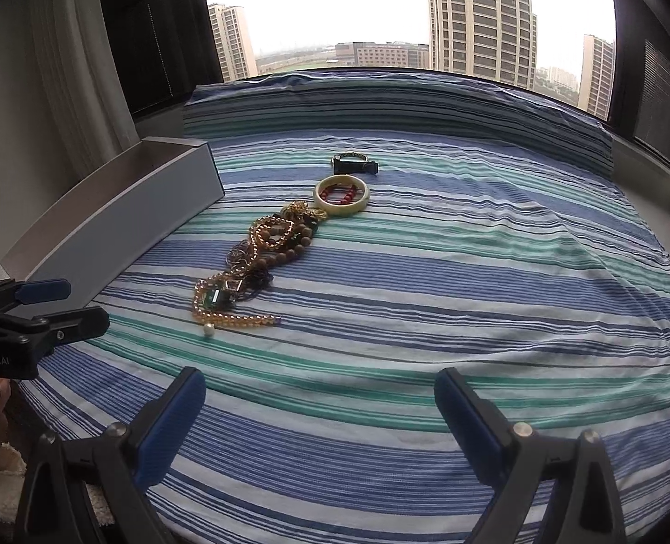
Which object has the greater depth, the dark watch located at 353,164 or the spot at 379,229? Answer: the dark watch located at 353,164
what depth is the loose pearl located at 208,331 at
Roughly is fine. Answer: about 10 in
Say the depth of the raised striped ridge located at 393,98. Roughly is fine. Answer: about 22 in
